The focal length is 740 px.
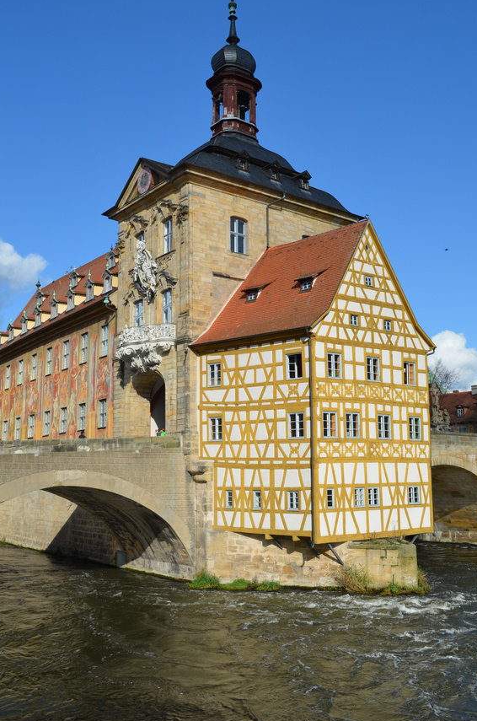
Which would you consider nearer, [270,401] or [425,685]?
[425,685]

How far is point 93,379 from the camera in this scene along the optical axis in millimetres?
34566

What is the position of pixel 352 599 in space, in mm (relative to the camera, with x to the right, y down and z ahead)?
(3278, 6873, 21428)

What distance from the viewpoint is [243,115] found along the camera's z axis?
33.9 metres

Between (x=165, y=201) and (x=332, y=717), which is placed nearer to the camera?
(x=332, y=717)

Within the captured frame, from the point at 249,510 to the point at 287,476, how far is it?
204 centimetres

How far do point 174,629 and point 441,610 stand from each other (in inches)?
292

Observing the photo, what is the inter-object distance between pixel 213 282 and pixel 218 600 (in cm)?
1103

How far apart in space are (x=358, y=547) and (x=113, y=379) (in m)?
13.9

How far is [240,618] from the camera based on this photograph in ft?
64.6

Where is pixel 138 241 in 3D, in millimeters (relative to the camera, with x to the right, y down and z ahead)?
(-3964, -4719, 29330)

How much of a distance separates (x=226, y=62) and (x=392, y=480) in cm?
1997

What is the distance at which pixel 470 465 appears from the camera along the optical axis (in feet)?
112

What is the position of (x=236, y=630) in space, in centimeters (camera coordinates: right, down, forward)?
(-5, 671, 1850)

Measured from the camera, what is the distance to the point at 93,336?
35118 mm

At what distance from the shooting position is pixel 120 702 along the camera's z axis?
13.7 m

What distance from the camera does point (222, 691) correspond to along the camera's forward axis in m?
14.2

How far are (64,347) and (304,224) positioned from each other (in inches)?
603

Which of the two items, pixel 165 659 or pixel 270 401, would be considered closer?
pixel 165 659

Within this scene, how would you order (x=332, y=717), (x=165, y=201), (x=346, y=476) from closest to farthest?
(x=332, y=717) < (x=346, y=476) < (x=165, y=201)

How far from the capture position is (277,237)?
29.1 m

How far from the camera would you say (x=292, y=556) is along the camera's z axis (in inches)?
910

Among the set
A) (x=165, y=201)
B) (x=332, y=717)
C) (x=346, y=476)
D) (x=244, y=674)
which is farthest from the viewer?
(x=165, y=201)
